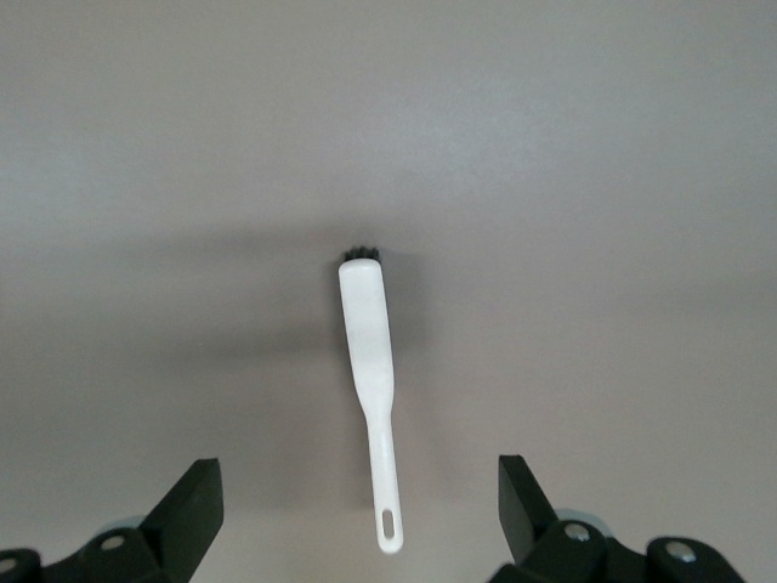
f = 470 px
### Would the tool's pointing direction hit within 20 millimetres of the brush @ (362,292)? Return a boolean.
False

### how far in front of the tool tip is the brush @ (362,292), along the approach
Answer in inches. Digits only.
10.4

